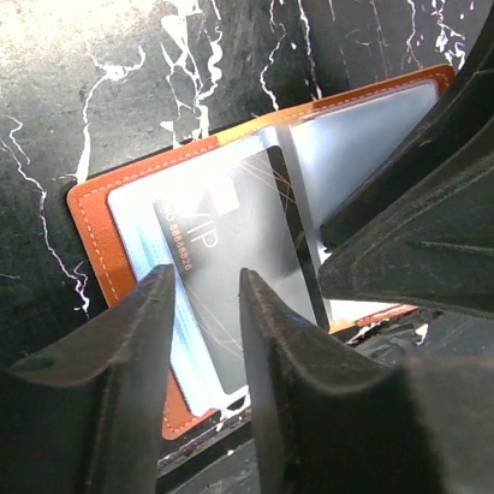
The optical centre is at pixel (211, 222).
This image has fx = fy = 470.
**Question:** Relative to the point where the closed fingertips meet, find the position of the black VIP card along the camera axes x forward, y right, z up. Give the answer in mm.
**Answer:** (26, 9, 18)

